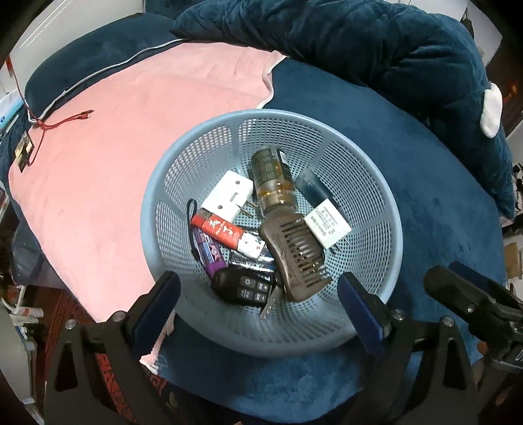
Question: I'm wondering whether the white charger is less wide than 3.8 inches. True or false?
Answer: True.

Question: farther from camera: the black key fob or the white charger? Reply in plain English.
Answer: In terms of distance to the camera, between the black key fob and the white charger the larger belongs to the white charger.

